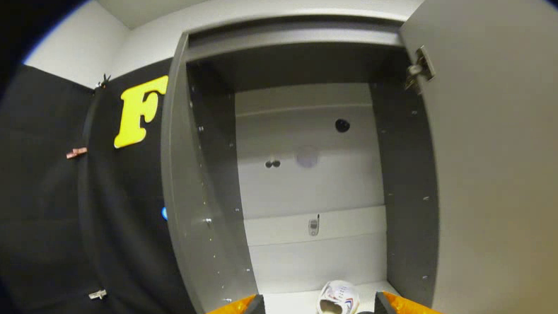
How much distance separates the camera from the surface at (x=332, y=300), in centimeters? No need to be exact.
33 centimeters, roughly.
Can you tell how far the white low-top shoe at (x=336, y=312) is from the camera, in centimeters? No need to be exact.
It's 31 centimeters away.
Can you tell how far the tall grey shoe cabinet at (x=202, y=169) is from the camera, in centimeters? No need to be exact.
The depth is 36 centimeters.
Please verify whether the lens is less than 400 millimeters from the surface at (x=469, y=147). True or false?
True
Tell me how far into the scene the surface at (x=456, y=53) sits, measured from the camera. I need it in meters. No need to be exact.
Somewhere near 0.18 meters.
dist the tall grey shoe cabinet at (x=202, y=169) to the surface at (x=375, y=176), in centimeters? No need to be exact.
The distance is about 39 centimeters.
